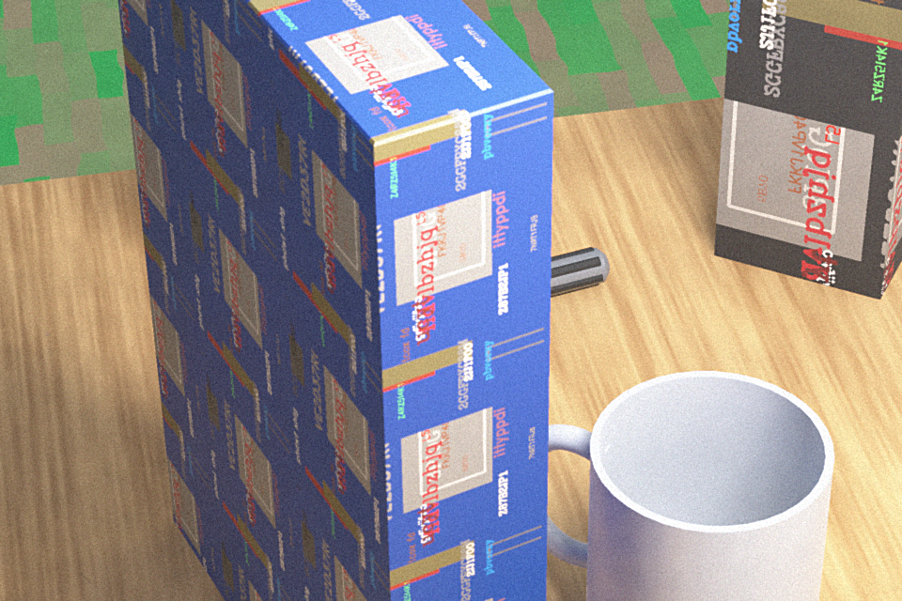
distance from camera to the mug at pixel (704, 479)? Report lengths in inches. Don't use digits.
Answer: forty inches
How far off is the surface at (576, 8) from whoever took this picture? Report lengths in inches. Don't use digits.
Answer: one hundred inches
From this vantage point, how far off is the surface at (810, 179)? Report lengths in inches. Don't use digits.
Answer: forty-six inches
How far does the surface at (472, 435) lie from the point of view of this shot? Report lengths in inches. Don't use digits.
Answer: thirty-two inches
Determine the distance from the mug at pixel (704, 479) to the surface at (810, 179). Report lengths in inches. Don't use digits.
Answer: eight inches
